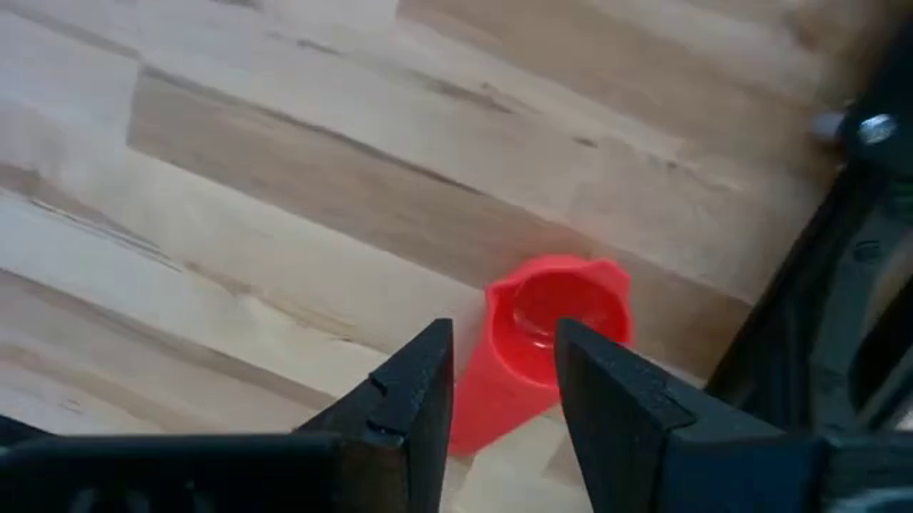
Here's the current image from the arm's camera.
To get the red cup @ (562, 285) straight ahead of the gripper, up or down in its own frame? Down.
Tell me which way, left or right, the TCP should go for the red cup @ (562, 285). Right.
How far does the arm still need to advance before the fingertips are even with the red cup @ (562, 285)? 7.9 centimeters.
